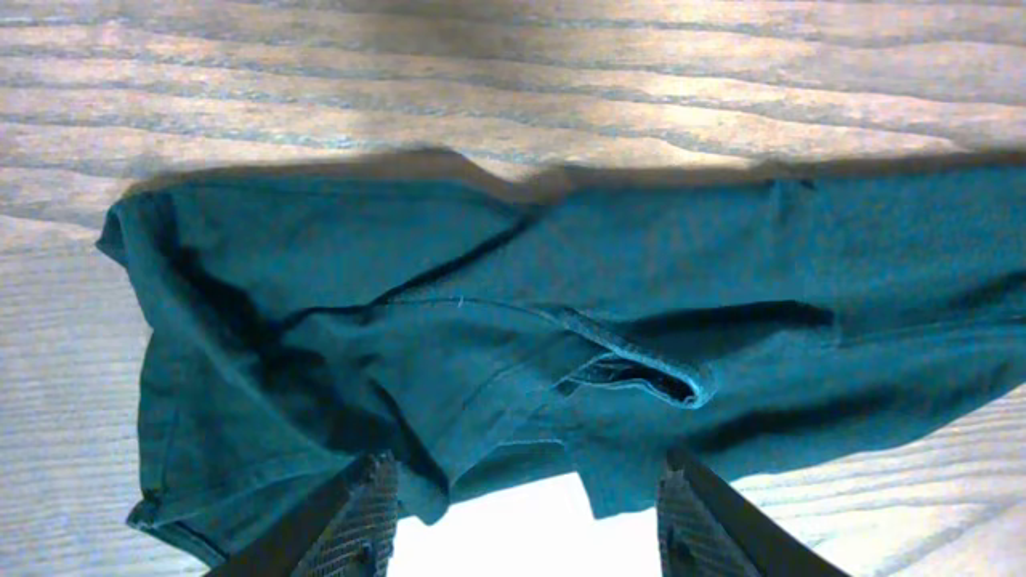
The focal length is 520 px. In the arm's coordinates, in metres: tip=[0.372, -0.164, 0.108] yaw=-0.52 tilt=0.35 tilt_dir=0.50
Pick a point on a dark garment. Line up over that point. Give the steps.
Dark garment: pixel (771, 322)
Going straight down, the gripper lands at: (459, 328)
Gap right in the image ~ 0.134 m
Gap up in the image ~ -0.001 m
Image right, in the arm's axes = (cos(yaw), sin(yaw)) = (cos(-0.52), sin(-0.52)) = (0.868, -0.497)
Image up, in the arm's axes = (-sin(yaw), cos(yaw)) = (0.497, 0.868)
Move = gap right * image right + gap up * image up = 0.134 * (0.868, -0.497) + (-0.001) * (0.497, 0.868) = (0.116, -0.067) m
Target = tip + move = (0.372, -0.164) + (0.116, -0.067) = (0.488, -0.231) m
Distance to move = sqrt(0.116**2 + (-0.067)**2) = 0.134 m
Lined up to begin with (within 0.02 m)? 0.134 >= 0.02, so no
